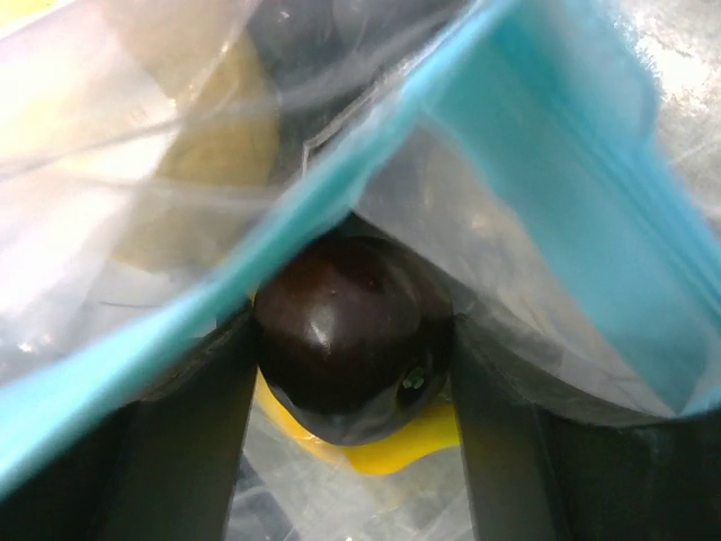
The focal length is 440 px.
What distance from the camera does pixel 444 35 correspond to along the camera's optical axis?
0.14 m

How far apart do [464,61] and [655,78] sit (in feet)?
0.16

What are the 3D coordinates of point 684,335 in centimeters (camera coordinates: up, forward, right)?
(-1.8, 11.7, 8.4)

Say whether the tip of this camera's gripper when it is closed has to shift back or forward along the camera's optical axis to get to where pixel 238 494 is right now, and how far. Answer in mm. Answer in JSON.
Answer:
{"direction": "forward", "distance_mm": 115}

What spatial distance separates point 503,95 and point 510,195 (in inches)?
1.16

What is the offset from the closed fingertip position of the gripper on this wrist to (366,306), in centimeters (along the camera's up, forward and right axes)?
(0.8, -2.2, 0.5)

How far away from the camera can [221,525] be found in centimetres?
11.1

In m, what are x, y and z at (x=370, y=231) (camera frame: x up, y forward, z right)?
(0.013, 0.157, 0.000)

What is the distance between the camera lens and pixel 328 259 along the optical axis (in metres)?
0.13

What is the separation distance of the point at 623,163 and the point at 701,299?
1.59 inches

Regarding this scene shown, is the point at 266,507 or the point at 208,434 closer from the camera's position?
the point at 208,434

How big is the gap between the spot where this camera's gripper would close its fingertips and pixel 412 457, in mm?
55

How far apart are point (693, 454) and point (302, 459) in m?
0.21

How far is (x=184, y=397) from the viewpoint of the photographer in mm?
88

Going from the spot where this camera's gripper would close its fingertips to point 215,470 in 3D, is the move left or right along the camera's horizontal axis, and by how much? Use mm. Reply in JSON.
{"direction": "left", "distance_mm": 32}

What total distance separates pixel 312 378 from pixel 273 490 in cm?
15.5

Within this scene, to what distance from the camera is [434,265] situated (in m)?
0.15

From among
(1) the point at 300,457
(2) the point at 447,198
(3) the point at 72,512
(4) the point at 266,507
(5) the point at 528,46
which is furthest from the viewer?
(4) the point at 266,507

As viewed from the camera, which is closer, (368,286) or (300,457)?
(368,286)

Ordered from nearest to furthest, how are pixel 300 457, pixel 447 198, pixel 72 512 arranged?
pixel 72 512 → pixel 447 198 → pixel 300 457

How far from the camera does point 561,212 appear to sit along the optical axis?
0.13 meters

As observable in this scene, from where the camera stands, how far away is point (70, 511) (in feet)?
0.20

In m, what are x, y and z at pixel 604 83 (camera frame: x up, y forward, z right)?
(0.049, 0.117, 0.063)

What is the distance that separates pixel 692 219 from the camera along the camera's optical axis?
111 millimetres

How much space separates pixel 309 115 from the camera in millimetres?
167

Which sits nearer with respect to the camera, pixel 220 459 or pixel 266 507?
pixel 220 459

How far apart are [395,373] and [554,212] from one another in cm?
6.7
